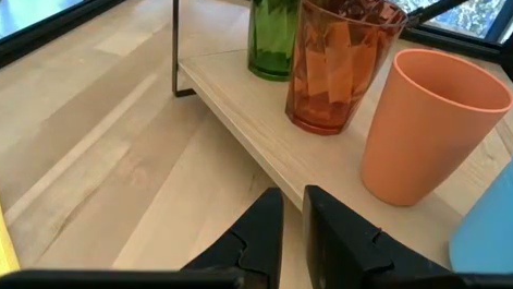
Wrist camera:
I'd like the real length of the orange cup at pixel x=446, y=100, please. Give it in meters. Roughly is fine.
Around 0.11m, longest side.
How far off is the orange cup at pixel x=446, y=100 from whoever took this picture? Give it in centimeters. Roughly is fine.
About 21cm.
